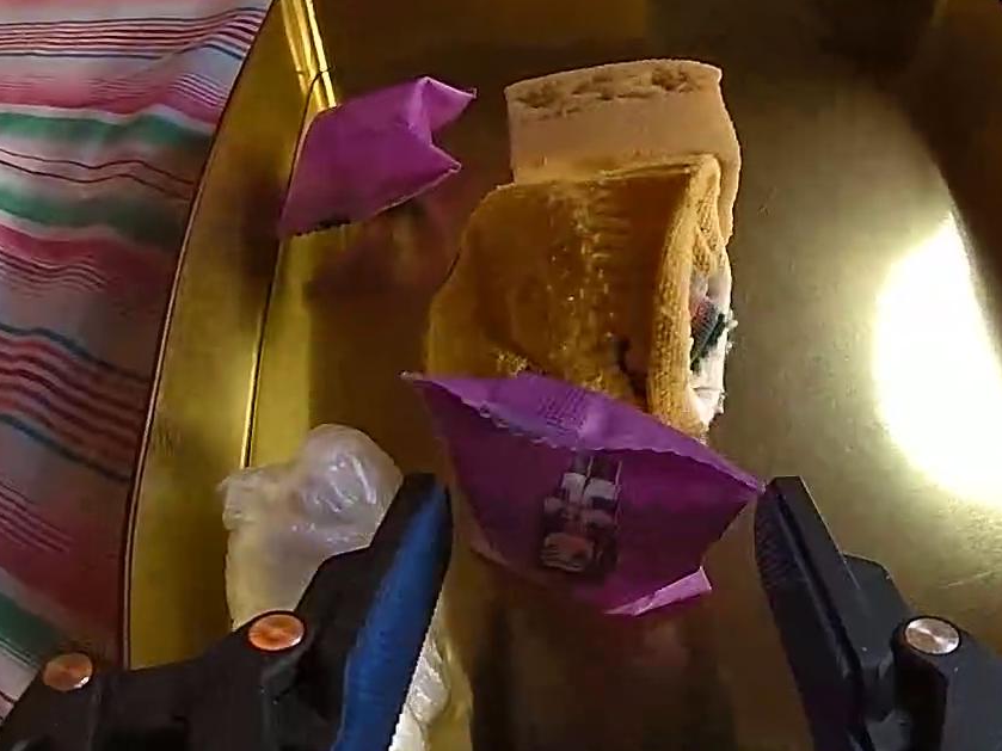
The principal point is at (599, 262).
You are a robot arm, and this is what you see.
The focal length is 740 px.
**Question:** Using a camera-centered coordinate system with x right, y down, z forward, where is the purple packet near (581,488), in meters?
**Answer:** (-0.003, 0.030, 0.112)

